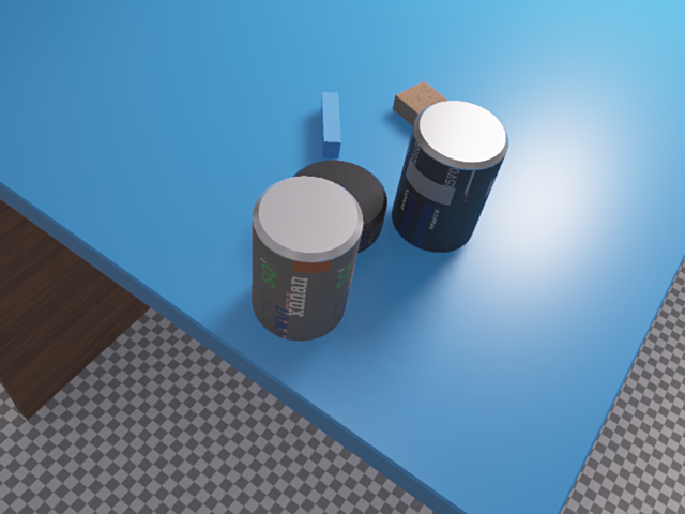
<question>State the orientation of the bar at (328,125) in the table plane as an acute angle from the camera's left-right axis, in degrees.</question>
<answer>88°</answer>
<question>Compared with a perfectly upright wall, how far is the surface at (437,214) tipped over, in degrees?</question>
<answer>0°</answer>
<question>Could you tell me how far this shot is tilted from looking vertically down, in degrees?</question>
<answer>37°</answer>
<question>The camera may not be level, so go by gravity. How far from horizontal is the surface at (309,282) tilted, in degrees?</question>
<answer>90°</answer>
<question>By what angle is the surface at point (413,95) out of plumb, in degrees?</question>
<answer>90°</answer>
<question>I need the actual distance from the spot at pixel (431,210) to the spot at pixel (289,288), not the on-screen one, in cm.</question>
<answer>14.6 centimeters</answer>
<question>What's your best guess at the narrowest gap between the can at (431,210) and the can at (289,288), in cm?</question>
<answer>7.3 centimeters</answer>
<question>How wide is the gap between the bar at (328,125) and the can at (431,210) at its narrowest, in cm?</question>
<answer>7.1 centimeters</answer>
